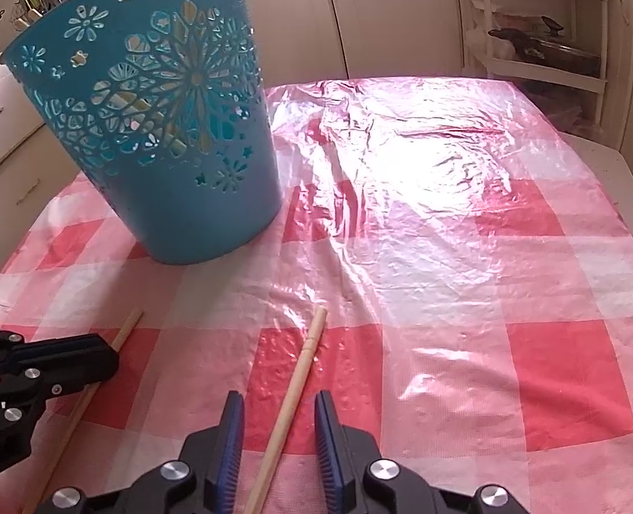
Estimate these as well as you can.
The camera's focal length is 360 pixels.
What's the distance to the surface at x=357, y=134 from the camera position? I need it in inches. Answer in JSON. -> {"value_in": 10.9}
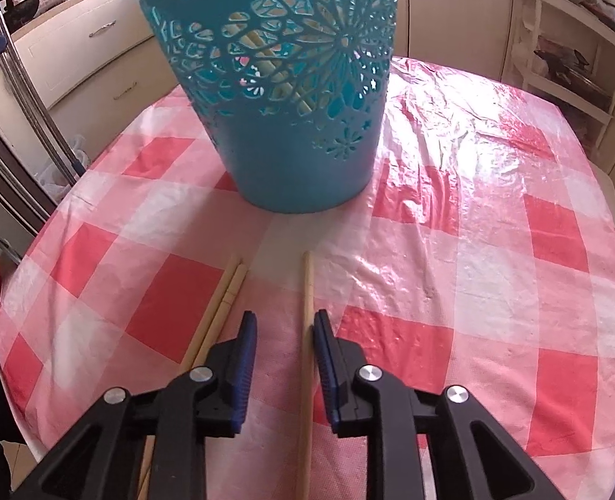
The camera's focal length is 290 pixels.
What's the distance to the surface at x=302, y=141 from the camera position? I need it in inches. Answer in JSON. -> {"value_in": 4.8}
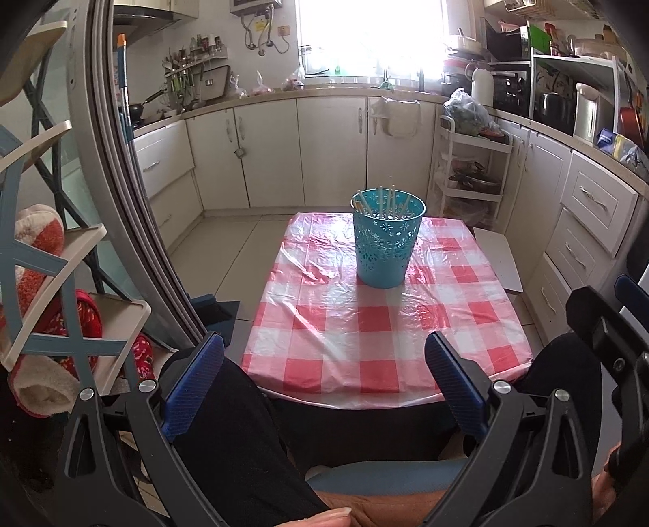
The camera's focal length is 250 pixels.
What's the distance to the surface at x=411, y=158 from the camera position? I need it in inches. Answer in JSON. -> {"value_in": 48.2}
